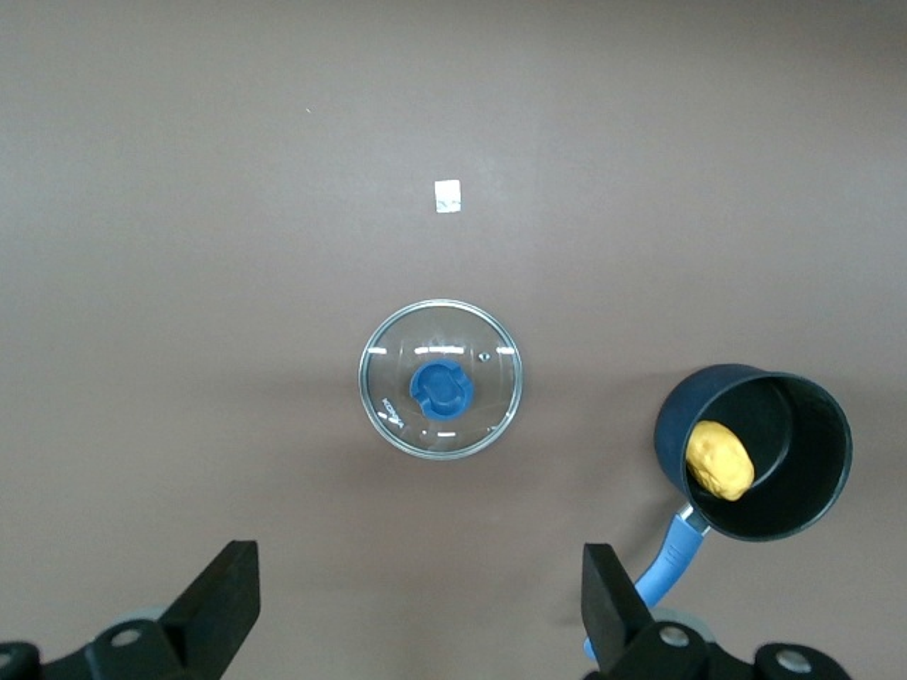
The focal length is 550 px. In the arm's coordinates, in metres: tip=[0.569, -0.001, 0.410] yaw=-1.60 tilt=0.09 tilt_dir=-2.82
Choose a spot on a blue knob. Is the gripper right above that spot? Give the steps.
Blue knob: at (440, 386)
Where the gripper would land: (435, 337)
Error right in the image ≈ 0.004 m
Error up in the image ≈ -0.039 m
Image right, in the arm's axes = (cos(yaw), sin(yaw)) = (cos(-1.60), sin(-1.60)) = (-0.029, -1.000)
Image up, in the arm's axes = (-sin(yaw), cos(yaw)) = (1.000, -0.029)
Move = error right · image right + error up · image up = 0.004 · (-0.029, -1.000) + (-0.039) · (1.000, -0.029) = (-0.039, -0.003) m
Target = tip + move = (0.569, -0.001) + (-0.039, -0.003) = (0.530, -0.004) m
Length of the move = √((-0.039)² + (-0.003)²) = 0.039 m
Lined up (within 0.02 m)? 0.039 ≥ 0.02, so no
